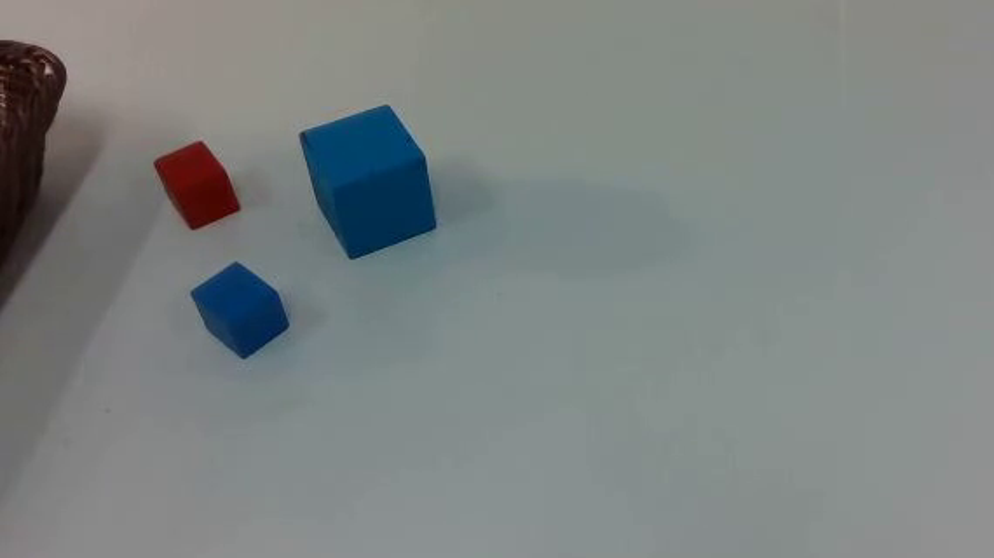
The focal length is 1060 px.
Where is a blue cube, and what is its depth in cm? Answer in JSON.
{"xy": [367, 164], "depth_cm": 51.8}
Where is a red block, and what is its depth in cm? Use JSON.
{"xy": [196, 180], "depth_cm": 55.1}
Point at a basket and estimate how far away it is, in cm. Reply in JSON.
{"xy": [32, 75], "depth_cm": 54.3}
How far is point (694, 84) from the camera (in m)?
0.645
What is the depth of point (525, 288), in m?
0.536
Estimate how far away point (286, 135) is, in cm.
62.0
